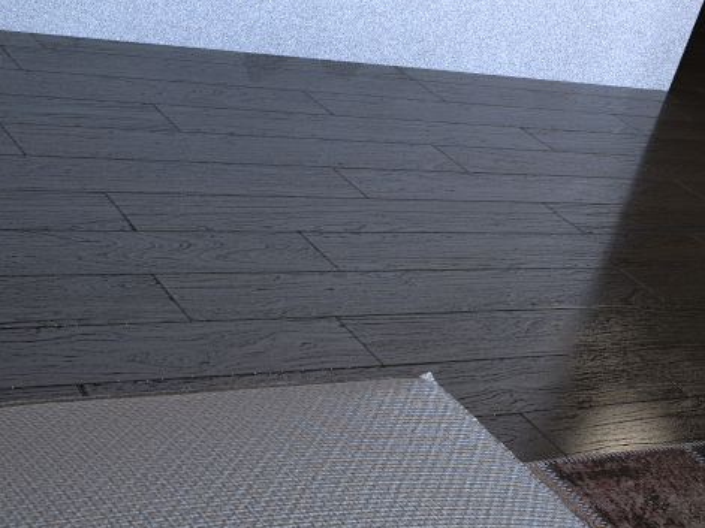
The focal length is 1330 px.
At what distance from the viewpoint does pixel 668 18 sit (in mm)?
4133

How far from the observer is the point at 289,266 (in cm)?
228

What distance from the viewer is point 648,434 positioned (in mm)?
2087

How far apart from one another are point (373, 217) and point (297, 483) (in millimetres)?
1629

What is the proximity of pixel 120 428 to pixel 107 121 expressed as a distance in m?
1.73

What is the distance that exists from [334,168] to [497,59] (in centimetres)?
122

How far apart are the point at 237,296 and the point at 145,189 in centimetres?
40

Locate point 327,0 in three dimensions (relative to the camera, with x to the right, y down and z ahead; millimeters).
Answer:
(-67, -682, 3445)

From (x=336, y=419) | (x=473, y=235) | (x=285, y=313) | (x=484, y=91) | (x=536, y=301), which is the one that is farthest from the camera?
(x=484, y=91)

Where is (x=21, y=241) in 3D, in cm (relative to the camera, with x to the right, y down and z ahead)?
(-52, -4, 209)

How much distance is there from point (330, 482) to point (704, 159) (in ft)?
9.39

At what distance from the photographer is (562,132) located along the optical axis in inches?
138

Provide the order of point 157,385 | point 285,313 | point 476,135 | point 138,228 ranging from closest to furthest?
point 157,385 → point 285,313 → point 138,228 → point 476,135

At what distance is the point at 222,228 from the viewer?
7.71 ft

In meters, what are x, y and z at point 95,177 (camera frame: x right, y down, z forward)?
(-0.47, -0.16, 2.40)

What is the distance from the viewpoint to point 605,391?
2184 mm

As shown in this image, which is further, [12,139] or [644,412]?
[12,139]

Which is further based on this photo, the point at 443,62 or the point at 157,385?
the point at 443,62

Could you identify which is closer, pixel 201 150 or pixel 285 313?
pixel 285 313

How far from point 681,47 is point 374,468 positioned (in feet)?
11.3

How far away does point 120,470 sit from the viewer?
3.11 feet

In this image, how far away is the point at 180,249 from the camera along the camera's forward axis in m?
2.23

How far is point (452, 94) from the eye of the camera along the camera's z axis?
3556 mm
